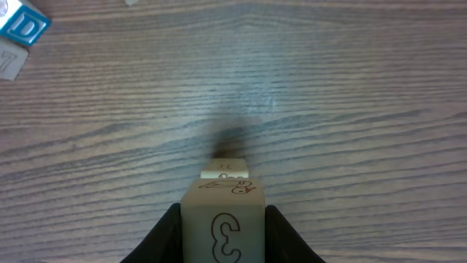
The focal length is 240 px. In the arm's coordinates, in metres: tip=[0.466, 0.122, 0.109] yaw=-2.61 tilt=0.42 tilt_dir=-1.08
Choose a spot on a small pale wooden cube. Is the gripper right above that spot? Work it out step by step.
Small pale wooden cube: at (222, 201)
Where the gripper would land: (230, 217)
Offset right in the picture ~ -0.003 m
Offset up in the picture ~ 0.010 m
Picture right, in the arm's axes = (cos(yaw), sin(yaw)) = (cos(-2.61), sin(-2.61)) = (-0.862, -0.507)
Picture up, in the arm's axes = (-sin(yaw), cos(yaw)) = (0.507, -0.862)
Move = offset right * picture right + offset up * picture up = -0.003 * (-0.862, -0.507) + 0.010 * (0.507, -0.862) = (0.008, -0.007) m
New position = tip + move = (0.466, 0.122) + (0.008, -0.007) = (0.474, 0.115) m
Distance to move = sqrt(0.008**2 + (-0.007)**2) = 0.011 m
Lined up (within 0.02 m)? 0.011 < 0.02, so yes
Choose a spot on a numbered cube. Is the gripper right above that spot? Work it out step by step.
Numbered cube: at (13, 55)
Where the gripper would land: (230, 217)
Offset right in the picture ~ -0.184 m
Offset up in the picture ~ 0.096 m
Picture right, in the arm's axes = (cos(yaw), sin(yaw)) = (cos(-2.61), sin(-2.61)) = (-0.862, -0.507)
Picture up, in the arm's axes = (-sin(yaw), cos(yaw)) = (0.507, -0.862)
Move = offset right * picture right + offset up * picture up = -0.184 * (-0.862, -0.507) + 0.096 * (0.507, -0.862) = (0.207, 0.011) m
New position = tip + move = (0.466, 0.122) + (0.207, 0.011) = (0.673, 0.133) m
Distance to move = sqrt(0.207**2 + 0.011**2) = 0.207 m
Lined up (within 0.02 m)? 0.207 >= 0.02, so no
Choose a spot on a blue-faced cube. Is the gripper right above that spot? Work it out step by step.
Blue-faced cube: at (25, 23)
Where the gripper would land: (230, 217)
Offset right in the picture ~ -0.167 m
Offset up in the picture ~ 0.120 m
Picture right, in the arm's axes = (cos(yaw), sin(yaw)) = (cos(-2.61), sin(-2.61)) = (-0.862, -0.507)
Picture up, in the arm's axes = (-sin(yaw), cos(yaw)) = (0.507, -0.862)
Move = offset right * picture right + offset up * picture up = -0.167 * (-0.862, -0.507) + 0.120 * (0.507, -0.862) = (0.205, -0.019) m
New position = tip + move = (0.466, 0.122) + (0.205, -0.019) = (0.671, 0.103) m
Distance to move = sqrt(0.205**2 + (-0.019)**2) = 0.206 m
Lined up (within 0.02 m)? 0.206 >= 0.02, so no
